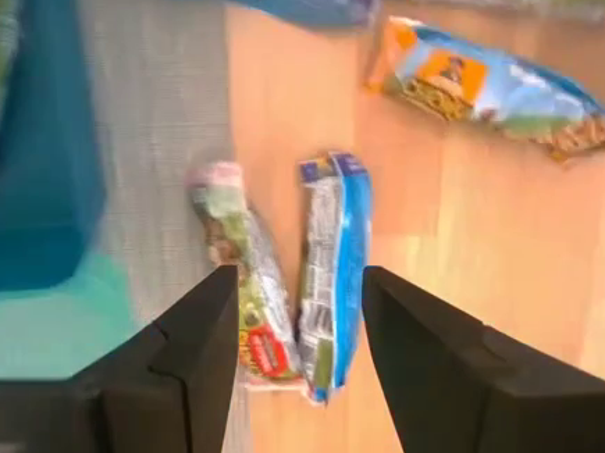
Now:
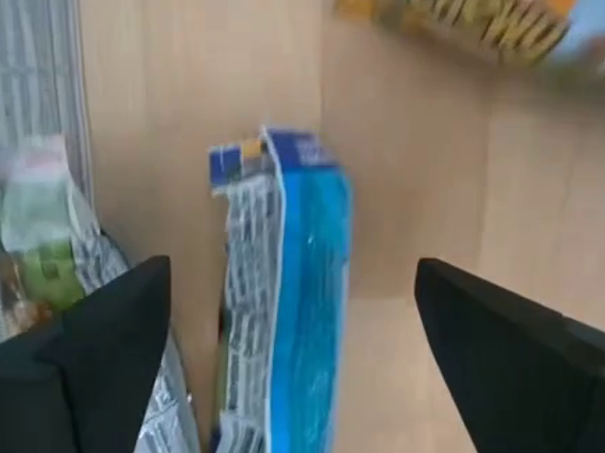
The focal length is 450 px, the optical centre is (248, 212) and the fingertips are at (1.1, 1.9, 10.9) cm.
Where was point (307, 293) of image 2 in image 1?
[352, 234]
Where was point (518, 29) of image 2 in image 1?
[451, 107]
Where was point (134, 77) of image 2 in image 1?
[262, 125]
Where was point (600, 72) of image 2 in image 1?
[490, 125]
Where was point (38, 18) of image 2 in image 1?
[217, 100]
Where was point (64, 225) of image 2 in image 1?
[238, 204]
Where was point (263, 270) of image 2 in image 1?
[331, 223]
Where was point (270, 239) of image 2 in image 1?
[335, 208]
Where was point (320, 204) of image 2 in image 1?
[358, 191]
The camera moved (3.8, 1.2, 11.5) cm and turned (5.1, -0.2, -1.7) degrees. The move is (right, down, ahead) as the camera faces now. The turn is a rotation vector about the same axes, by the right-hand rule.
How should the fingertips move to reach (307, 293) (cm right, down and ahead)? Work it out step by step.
Match in image 1: (352, 234)
Lens distortion: small
Without the rotation = (352, 234) rotated by (-5.1, 0.2, 1.7) degrees = (353, 278)
Shift in x = 353 − 307 = 46 px
Pixels from centre = 353 − 248 = 105 px
Depth = (focal length × move right − pixels from centre × move ahead) ÷ shift = (450 × 3.8 − 105 × 11.5) ÷ 46 = (1710 − 1207.5) ÷ 46 = 502.5 ÷ 46 = 10.9 cm
Right of the camera = (x − centre x) × depth ÷ focal length = (307 − 248) × 10.9 ÷ 450 = 1.4 cm
Down from the camera = (y − centre y) × depth ÷ focal length = (293 − 212) × 10.9 ÷ 450 = 2.0 cm
Offset = (right, down, depth) − fingertips = (1.4, 2.0, 10.9) − (1.1, 1.9, 10.9) = (0.3, 0.1, 0.0) cm
If I closed now, would that point be between the fingertips? yes
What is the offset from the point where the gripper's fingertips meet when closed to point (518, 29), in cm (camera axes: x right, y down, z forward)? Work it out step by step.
Match in image 1: (451, 107)
Lens distortion: small
Without the rotation = (451, 107) rotated by (-5.1, 0.2, 1.7) degrees = (452, 154)
Shift in y = 154 − 29 = 125 px
Pixels from centre = 154 − 212 = -58 px
Depth = (focal length × move down − pixels from centre × move ahead) ÷ shift = (450 × 1.2 − (-58) × 11.5) ÷ 125 = (540 − (-667)) ÷ 125 = 1207 ÷ 125 = 9.7 cm
Right of the camera = (x − centre x) × depth ÷ focal length = (518 − 248) × 9.7 ÷ 450 = 5.8 cm
Down from the camera = (y − centre y) × depth ÷ focal length = (29 − 212) × 9.7 ÷ 450 = -3.9 cm
Offset = (right, down, depth) − fingertips = (5.8, -3.9, 9.7) − (1.1, 1.9, 10.9) = (4.7, -5.8, -1.2) cm
If I closed now, would that point be between the fingertips? no
